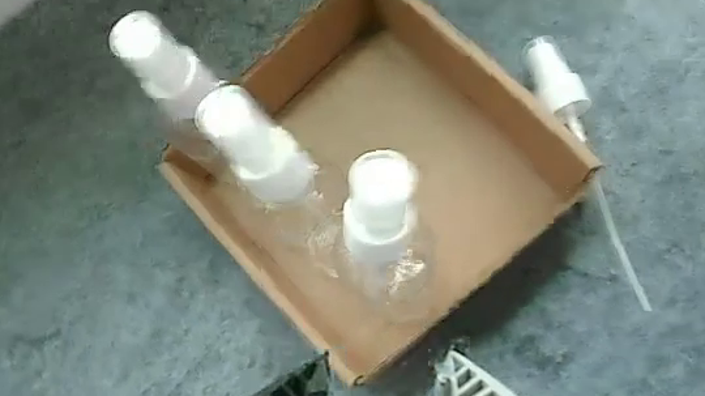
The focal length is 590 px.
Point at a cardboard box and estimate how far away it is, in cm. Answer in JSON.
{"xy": [372, 71], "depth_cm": 33.2}
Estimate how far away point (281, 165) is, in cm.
19.9
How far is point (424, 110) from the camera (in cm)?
32.3
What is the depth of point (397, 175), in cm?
16.9
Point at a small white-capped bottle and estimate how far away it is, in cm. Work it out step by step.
Pixel: (270, 165)
Opposite edges: (242, 187), (298, 144)
Size in pixels = √((298 - 242)² + (187 - 144)²) = 71 px
True size ≈ 2.5 cm
Distance = focal length · true size / size in pixels = 590 · 2.5 / 71 = 20.8 cm
